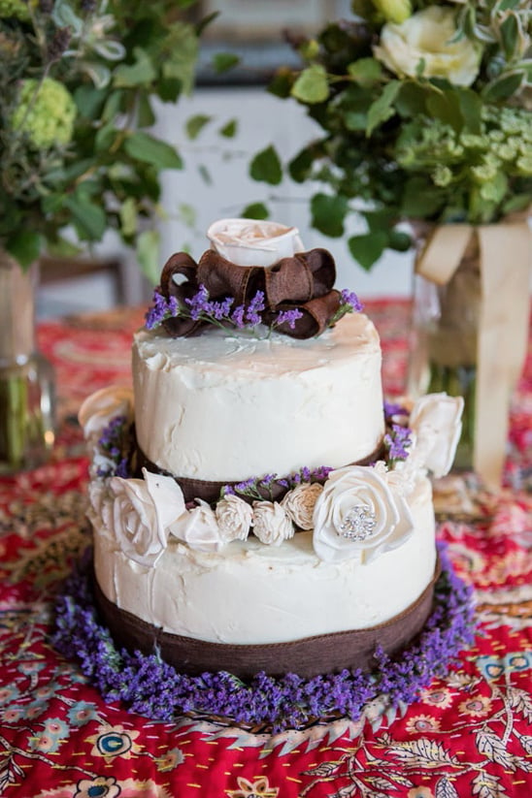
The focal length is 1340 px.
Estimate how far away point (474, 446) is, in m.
1.362
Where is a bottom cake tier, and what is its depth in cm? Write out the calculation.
Position in the image: (271, 601)
Edge pixels: (102, 610), (431, 592)
Span in the image = √((431 − 102)² + (610 − 592)²) = 329 px
Actual span ≈ 23.9 cm
Depth = focal length × actual span ÷ span in the image = 1340 × 23.9 ÷ 329 = 97.3 cm
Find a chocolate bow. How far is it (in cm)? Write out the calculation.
Position in the image: (246, 282)
Edge pixels: (160, 284), (339, 292)
Span in the image = √((339 − 160)² + (292 − 284)²) = 179 px
Actual span ≈ 13.3 cm
Depth = focal length × actual span ÷ span in the image = 1340 × 13.3 ÷ 179 = 99.6 cm
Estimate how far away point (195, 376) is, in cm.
96.5
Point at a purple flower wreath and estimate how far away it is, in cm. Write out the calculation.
Position in the image: (263, 689)
Edge pixels: (65, 654), (470, 643)
Span in the image = √((470 − 65)² + (654 − 643)²) = 405 px
Actual span ≈ 29.6 cm
Depth = focal length × actual span ÷ span in the image = 1340 × 29.6 ÷ 405 = 97.9 cm
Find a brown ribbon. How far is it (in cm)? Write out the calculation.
Position in the image: (269, 653)
Edge pixels: (117, 644), (420, 629)
Span in the image = √((420 − 117)² + (644 − 629)²) = 303 px
Actual span ≈ 22.2 cm
Depth = focal length × actual span ÷ span in the image = 1340 × 22.2 ÷ 303 = 98.2 cm
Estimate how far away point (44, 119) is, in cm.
119.3
